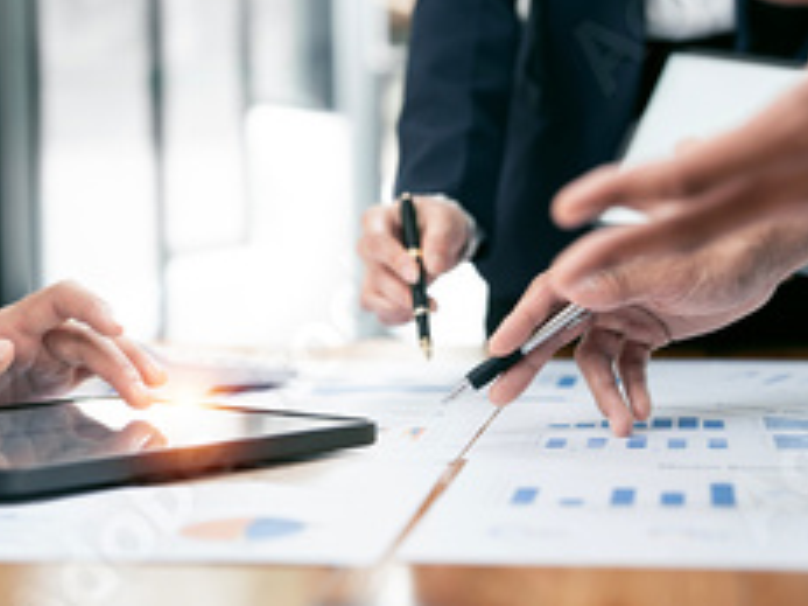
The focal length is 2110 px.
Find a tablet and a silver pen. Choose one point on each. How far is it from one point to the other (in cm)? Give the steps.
Tablet: pixel (50, 446), depth ~ 85.2 cm
Silver pen: pixel (522, 352), depth ~ 99.7 cm
Offset across the image ~ 21.1 cm
Depth offset = 99.7 - 85.2 = 14.5 cm
Straight-line distance = sqrt(offset across the image**2 + depth offset**2) = sqrt(21.1**2 + 14.5**2) = 25.6 cm
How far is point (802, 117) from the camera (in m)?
0.639
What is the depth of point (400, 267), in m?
1.268
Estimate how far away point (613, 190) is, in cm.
62.9
